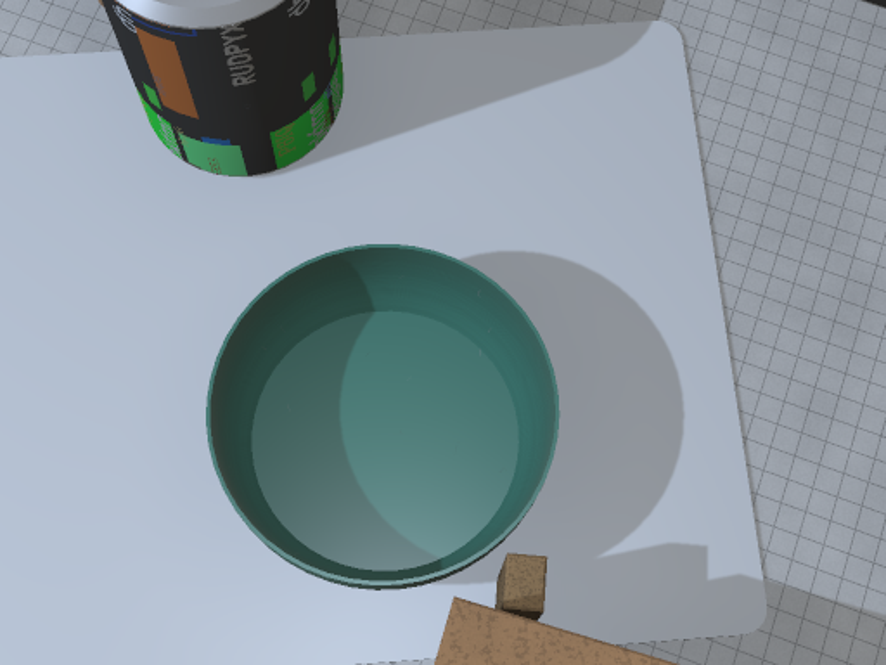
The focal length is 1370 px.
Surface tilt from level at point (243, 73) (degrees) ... 90°
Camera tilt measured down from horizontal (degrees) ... 71°
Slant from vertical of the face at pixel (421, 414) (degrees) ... 90°
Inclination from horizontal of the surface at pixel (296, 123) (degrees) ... 90°
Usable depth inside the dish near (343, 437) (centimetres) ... 4 centimeters
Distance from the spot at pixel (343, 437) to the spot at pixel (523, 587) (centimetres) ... 9 centimeters
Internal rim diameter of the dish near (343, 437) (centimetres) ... 11 centimeters
